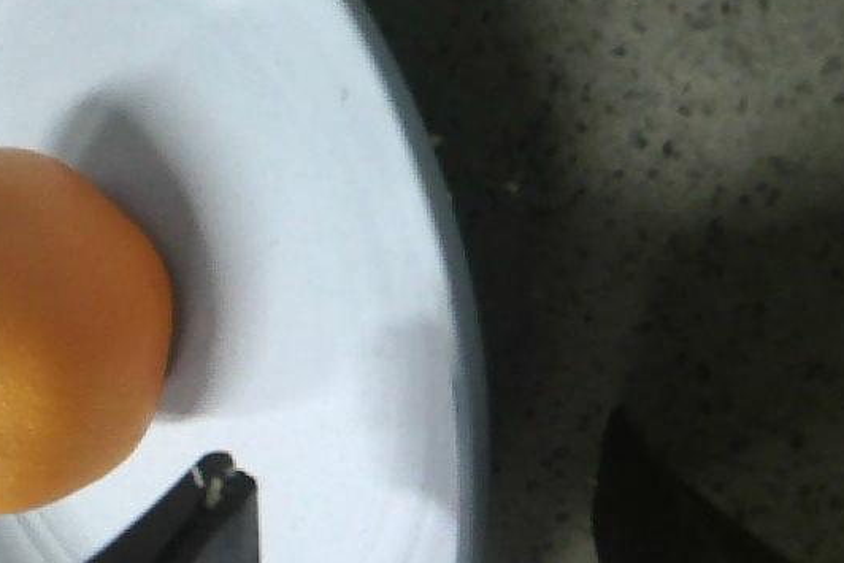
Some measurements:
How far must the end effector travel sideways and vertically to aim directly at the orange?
Slide 70 millimeters to the left and 19 millimeters up.
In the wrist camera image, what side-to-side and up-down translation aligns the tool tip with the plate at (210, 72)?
Go 42 millimeters to the left and 57 millimeters up.
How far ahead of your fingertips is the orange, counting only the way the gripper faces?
Something like 35 millimeters.
